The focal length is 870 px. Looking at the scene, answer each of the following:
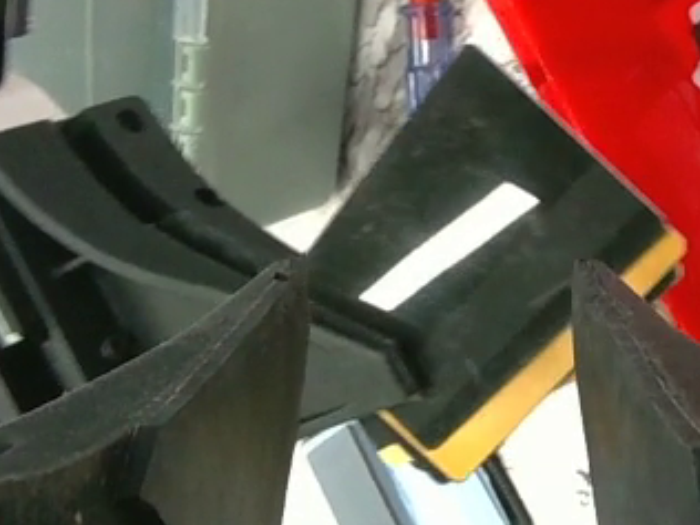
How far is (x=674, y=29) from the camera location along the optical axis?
303 mm

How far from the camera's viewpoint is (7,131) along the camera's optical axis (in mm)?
228

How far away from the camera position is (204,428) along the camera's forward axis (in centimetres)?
9.8

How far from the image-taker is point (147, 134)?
252mm

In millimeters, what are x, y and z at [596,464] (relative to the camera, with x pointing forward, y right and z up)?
(122, 35, -28)

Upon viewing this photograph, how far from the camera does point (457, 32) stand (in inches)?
15.70

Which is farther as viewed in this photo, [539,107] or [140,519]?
[539,107]

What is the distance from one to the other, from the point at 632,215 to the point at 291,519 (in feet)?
1.670

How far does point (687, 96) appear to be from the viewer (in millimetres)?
299

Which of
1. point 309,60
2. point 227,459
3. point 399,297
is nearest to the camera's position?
point 227,459

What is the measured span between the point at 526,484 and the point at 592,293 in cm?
33.0

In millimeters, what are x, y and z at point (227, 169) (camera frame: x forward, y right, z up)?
(421, -57, 45)

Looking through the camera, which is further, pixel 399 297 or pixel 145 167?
pixel 145 167

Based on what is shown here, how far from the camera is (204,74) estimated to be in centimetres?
37.4

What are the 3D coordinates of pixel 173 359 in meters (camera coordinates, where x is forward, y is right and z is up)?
(0.106, -0.020, -0.011)

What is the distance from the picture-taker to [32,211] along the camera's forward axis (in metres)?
0.219

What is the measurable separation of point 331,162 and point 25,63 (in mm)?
175

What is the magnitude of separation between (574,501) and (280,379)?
317mm

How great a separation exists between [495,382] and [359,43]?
11.90 inches

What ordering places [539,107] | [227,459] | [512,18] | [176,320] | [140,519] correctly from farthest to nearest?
[512,18] > [176,320] > [539,107] > [227,459] > [140,519]

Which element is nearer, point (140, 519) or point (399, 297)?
point (140, 519)

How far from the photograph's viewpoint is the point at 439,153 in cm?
17.8

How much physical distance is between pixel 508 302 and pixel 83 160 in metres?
0.128
